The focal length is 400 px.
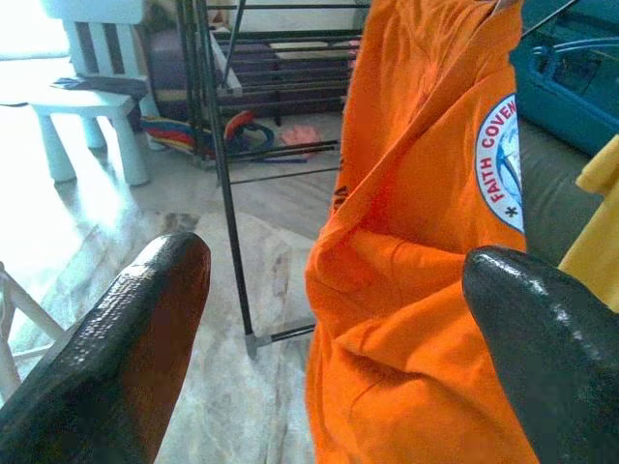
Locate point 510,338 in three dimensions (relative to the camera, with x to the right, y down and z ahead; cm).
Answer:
(3.9, 2.1, 7.9)

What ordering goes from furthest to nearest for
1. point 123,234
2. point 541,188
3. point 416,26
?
point 123,234
point 541,188
point 416,26

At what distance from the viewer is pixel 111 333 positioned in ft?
0.202

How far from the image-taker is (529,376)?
72mm

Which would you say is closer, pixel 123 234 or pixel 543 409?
pixel 543 409

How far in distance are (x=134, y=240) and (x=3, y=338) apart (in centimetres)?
66.3

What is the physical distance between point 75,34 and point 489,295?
1517 mm

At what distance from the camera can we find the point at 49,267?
1018 millimetres

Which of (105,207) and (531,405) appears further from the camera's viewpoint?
(105,207)

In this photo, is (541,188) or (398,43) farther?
(541,188)

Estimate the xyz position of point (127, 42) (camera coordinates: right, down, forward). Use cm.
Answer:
(-59.2, -61.2, 124.2)

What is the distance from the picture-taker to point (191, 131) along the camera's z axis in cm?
125.6

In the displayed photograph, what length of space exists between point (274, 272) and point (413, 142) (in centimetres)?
84.1

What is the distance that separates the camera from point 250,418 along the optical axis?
782 millimetres

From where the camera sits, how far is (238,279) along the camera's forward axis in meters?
0.803

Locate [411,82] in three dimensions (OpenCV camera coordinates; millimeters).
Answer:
(73, -113, 293)

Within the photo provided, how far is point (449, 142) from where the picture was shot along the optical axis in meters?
0.233

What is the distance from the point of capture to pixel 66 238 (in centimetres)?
110.0

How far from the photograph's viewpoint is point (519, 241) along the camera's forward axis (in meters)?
0.195

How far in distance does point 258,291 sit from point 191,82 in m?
0.637

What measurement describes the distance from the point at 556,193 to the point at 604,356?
88.8 centimetres

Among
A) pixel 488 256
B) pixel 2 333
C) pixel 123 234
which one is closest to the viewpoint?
pixel 488 256

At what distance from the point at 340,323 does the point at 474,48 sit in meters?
0.211
